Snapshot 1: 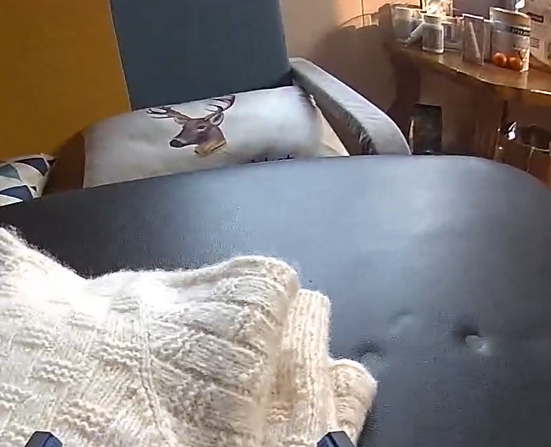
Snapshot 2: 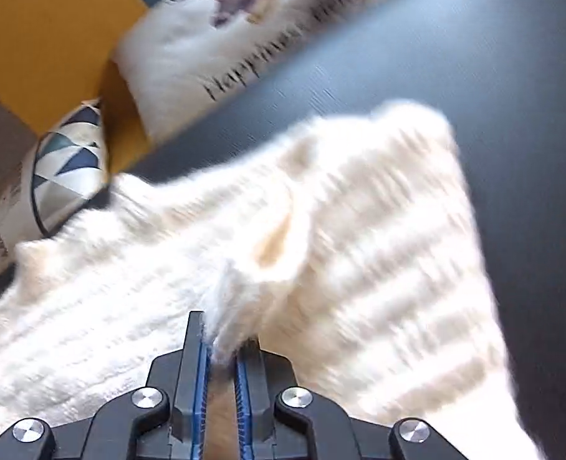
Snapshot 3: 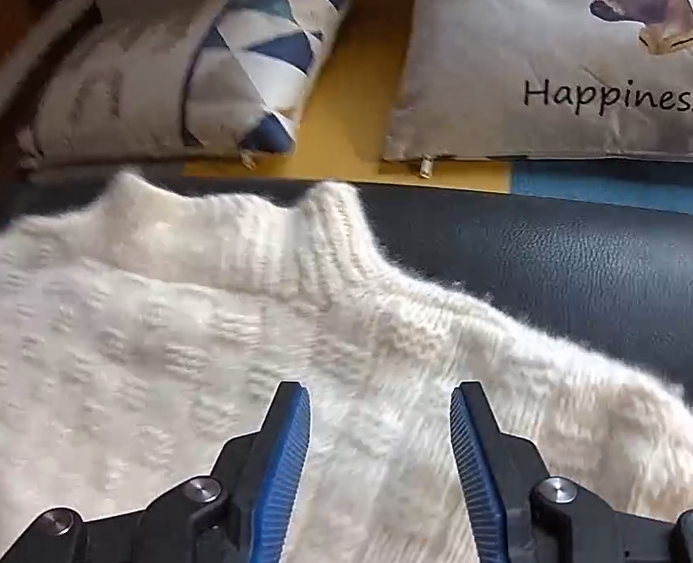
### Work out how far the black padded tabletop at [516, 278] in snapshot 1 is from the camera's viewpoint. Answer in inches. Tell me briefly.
Maybe 13.4 inches.

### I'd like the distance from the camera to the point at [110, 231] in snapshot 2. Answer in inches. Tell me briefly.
It's about 8.8 inches away.

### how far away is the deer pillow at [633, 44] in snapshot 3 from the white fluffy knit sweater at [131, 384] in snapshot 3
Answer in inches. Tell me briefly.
Looks like 17.1 inches.

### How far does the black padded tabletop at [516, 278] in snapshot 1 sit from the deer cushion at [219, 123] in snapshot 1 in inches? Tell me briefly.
Close to 24.5 inches.

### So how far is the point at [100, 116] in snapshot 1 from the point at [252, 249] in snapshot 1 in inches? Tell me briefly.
Roughly 29.1 inches in a straight line.

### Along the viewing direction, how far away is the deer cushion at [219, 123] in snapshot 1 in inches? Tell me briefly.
The depth is 32.4 inches.

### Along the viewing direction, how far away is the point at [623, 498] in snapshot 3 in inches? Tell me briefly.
Roughly 4.2 inches.

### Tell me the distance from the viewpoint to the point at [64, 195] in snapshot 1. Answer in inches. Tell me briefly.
Around 19.6 inches.

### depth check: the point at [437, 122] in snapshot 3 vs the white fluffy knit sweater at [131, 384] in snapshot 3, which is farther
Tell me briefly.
The point at [437, 122] in snapshot 3, by depth.

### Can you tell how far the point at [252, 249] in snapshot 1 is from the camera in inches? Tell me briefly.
I'd say 14.8 inches.

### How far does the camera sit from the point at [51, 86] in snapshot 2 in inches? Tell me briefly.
The depth is 25.9 inches.

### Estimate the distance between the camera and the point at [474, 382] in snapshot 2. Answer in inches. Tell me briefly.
Estimated at 4.2 inches.

